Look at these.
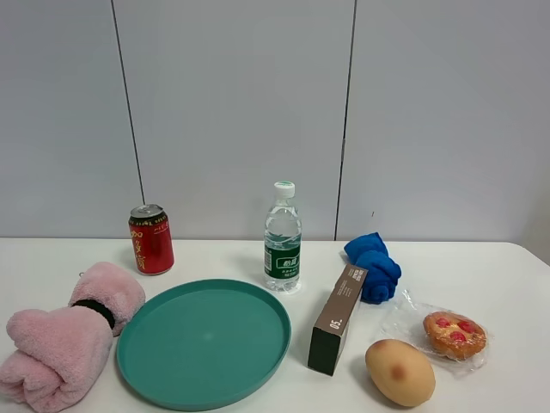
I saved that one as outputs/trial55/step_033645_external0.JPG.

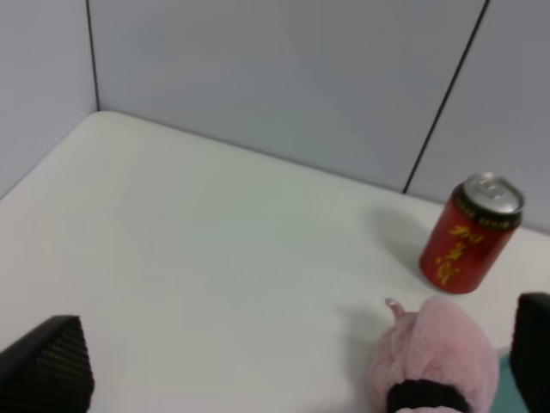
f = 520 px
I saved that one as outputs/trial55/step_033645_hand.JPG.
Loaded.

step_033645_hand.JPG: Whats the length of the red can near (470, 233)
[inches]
4.8

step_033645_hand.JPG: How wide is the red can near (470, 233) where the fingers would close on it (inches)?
2.4

